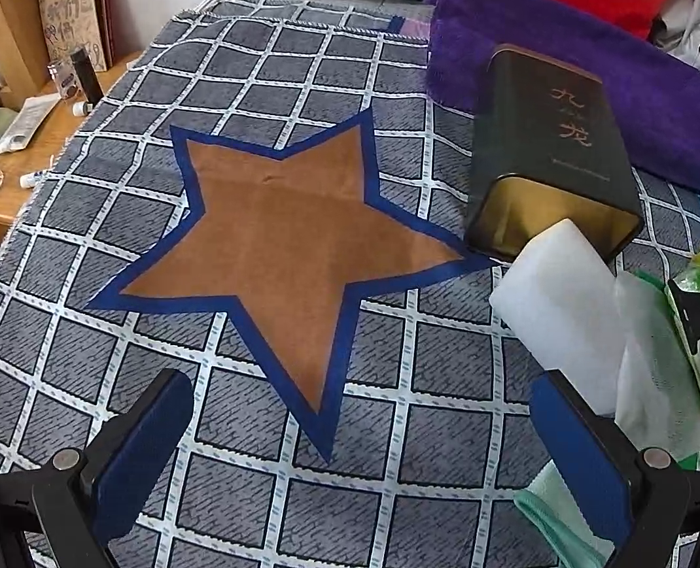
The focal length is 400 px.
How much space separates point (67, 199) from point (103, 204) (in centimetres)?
2.8

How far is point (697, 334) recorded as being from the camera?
0.12 m

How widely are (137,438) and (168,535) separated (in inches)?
3.62

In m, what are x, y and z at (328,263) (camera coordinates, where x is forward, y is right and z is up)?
(0.192, -0.010, 0.010)

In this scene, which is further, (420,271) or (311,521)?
(420,271)

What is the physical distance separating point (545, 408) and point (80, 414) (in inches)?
7.23

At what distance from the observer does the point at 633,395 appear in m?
0.13

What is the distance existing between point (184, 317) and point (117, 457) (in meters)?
0.11

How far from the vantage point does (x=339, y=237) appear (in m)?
0.20

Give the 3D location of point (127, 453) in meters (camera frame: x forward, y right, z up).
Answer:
(0.073, -0.049, -0.038)

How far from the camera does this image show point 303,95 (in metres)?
0.25

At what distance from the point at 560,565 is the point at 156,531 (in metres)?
0.18

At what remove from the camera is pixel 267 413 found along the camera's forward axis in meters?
0.16

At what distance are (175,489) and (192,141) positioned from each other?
0.19 meters

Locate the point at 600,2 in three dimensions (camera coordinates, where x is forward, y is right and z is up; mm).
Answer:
(293, 272, 302)

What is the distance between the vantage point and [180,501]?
0.456 feet

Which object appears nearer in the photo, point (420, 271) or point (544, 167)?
point (544, 167)

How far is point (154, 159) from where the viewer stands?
8.33 inches

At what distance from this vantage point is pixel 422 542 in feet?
0.46

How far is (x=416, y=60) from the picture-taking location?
0.27 meters
